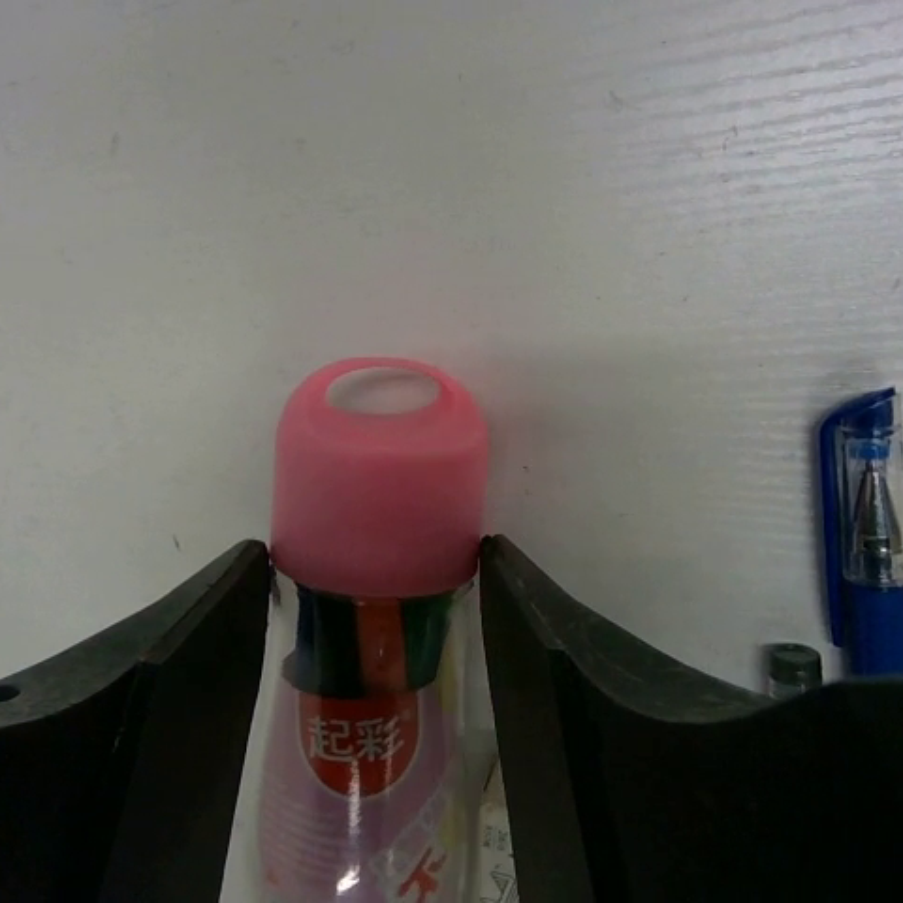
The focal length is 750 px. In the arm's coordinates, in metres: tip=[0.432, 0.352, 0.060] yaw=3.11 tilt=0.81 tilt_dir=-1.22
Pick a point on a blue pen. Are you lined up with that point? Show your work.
Blue pen: pixel (868, 563)
Spot straight below the gripper: (374, 552)
Offset right in the picture ~ 0.089 m
Offset up in the picture ~ 0.001 m
Picture right, in the arm's axes = (cos(yaw), sin(yaw)) = (cos(3.11), sin(3.11)) = (-1.000, 0.032)
Picture up, in the arm's axes = (-sin(yaw), cos(yaw)) = (-0.032, -1.000)
Move = offset right * picture right + offset up * picture up = 0.089 * (-1.000, 0.032) + 0.001 * (-0.032, -1.000) = (-0.089, 0.002) m
Target = tip + move = (0.432, 0.352) + (-0.089, 0.002) = (0.343, 0.354) m
Length of the move = sqrt((-0.089)**2 + 0.002**2) = 0.089 m
Lined up (within 0.02 m)? 0.089 >= 0.02, so no
